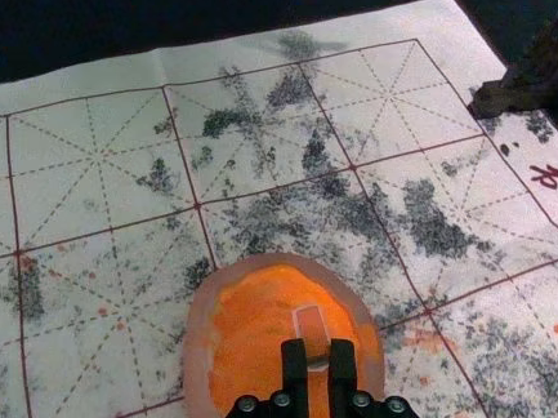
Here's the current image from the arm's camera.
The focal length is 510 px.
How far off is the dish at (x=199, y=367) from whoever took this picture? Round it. 9 inches
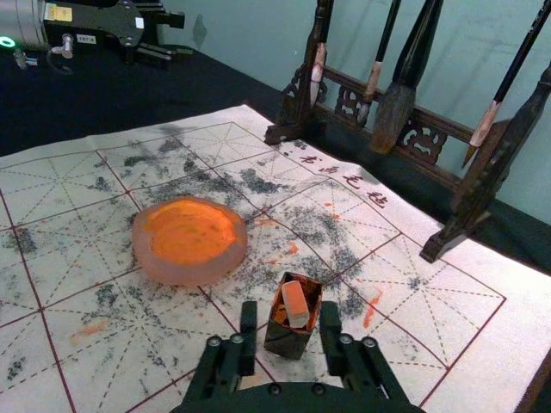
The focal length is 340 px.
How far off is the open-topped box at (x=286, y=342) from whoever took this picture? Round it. 8 inches
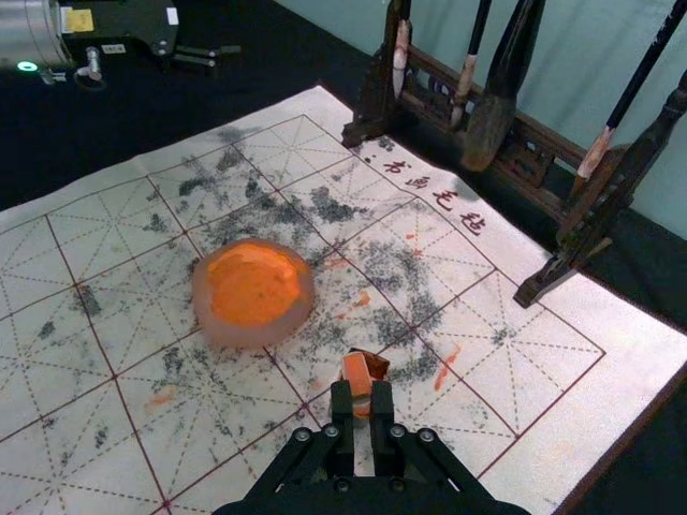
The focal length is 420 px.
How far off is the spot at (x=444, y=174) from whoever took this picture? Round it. 17 inches
